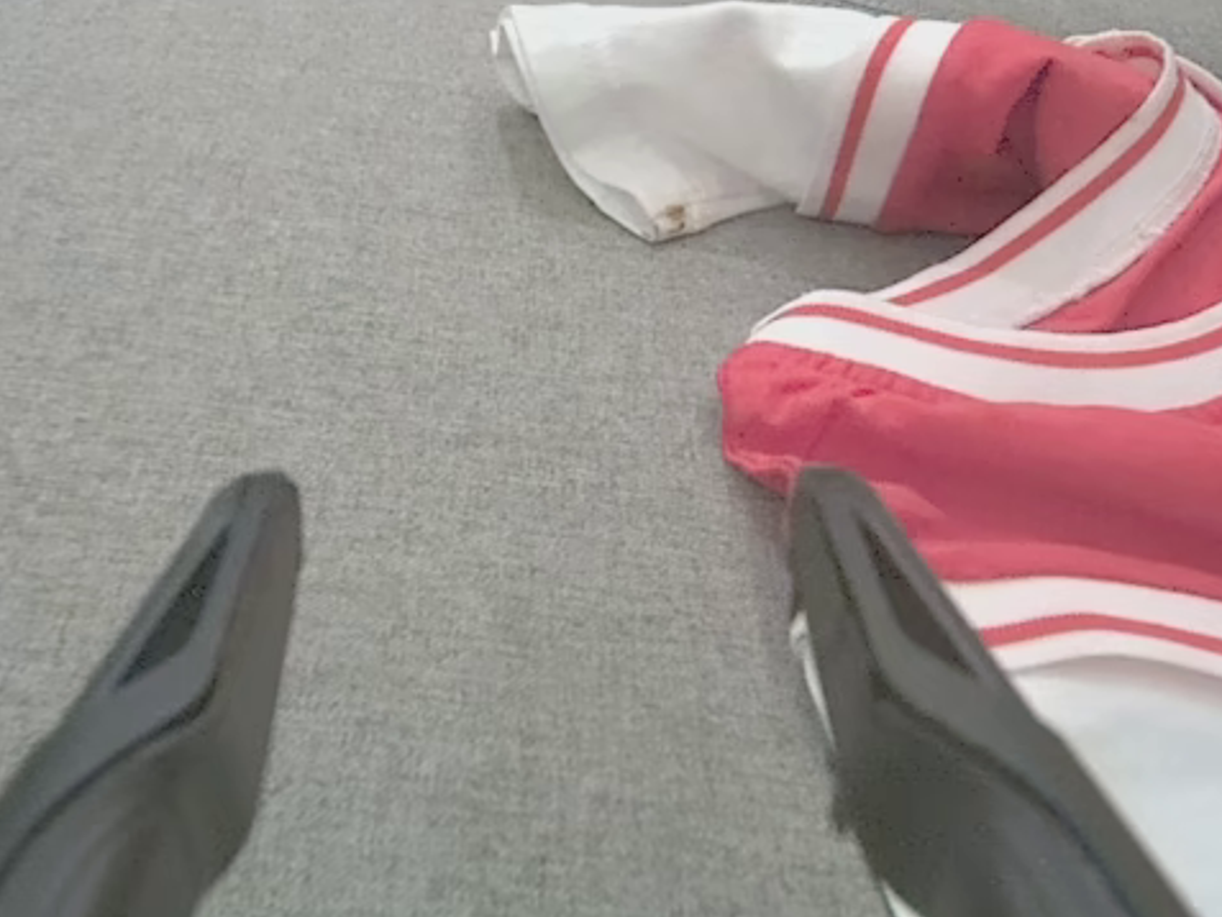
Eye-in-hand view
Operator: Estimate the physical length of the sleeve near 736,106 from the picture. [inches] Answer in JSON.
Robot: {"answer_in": 4.6}
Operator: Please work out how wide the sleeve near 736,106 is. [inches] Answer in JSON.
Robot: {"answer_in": 1.7}
